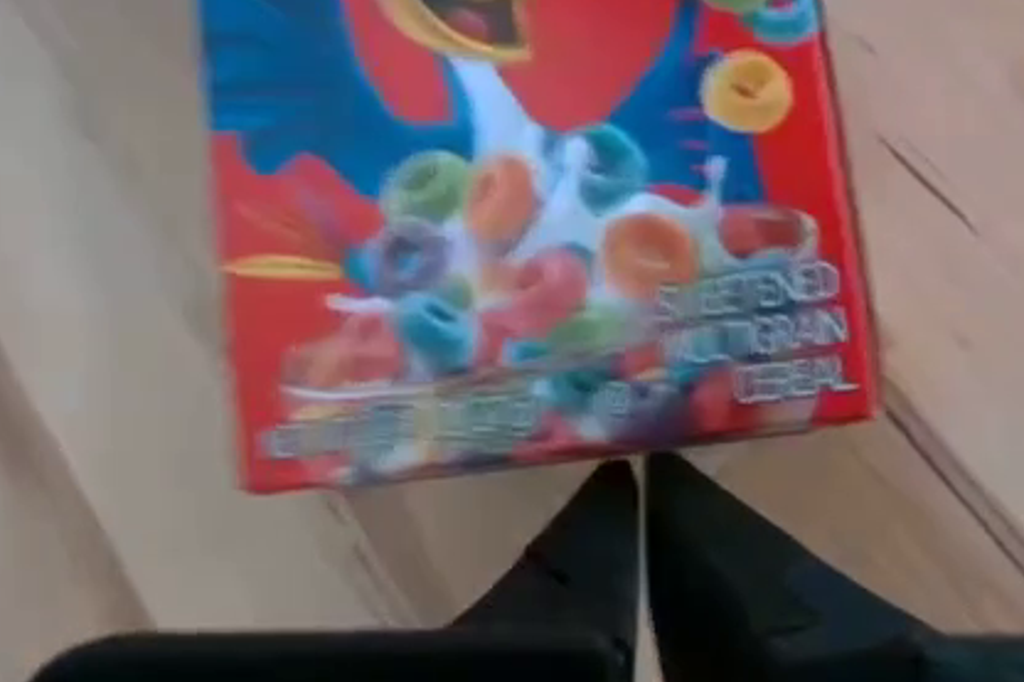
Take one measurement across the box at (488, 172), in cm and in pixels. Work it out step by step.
True size ≈ 6.9 cm
Edge pixels: (217, 197), (838, 140)
Size in pixels = √((838 − 217)² + (197 − 140)²) = 624 px
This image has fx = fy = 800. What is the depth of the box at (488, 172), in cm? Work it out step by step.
Depth = focal length × true size / size in pixels = 800 × 6.9 / 624 = 8.8 cm
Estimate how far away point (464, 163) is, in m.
0.087
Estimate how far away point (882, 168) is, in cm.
12.1
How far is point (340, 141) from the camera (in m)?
0.089
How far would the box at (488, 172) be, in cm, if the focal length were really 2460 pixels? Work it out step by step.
Depth = focal length × true size / size in pixels = 2460 × 6.9 / 624 = 27.2 cm
